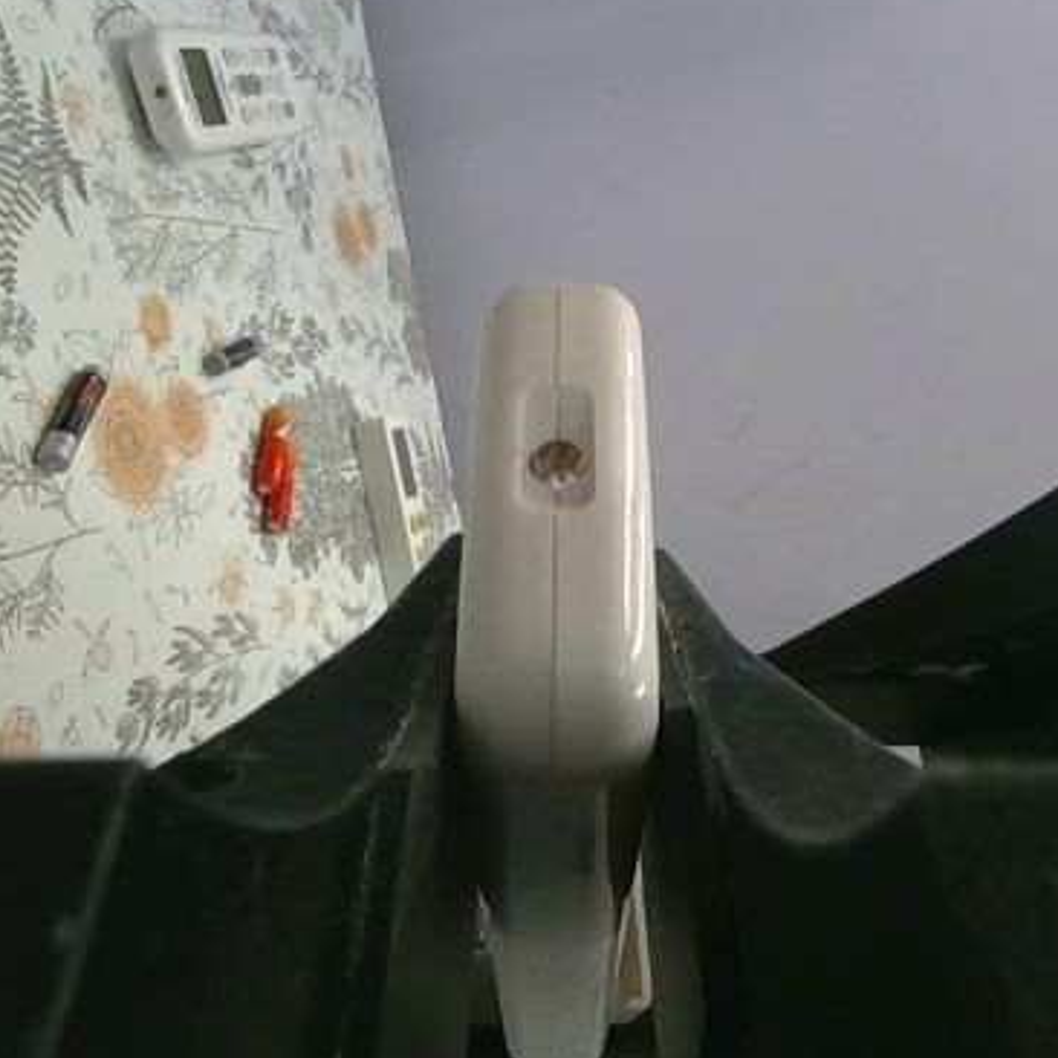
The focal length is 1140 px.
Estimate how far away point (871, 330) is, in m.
0.76
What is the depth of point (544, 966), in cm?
11.7
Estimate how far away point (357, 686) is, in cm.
9.4
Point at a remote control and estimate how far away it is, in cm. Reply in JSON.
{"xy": [212, 88], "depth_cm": 46.2}
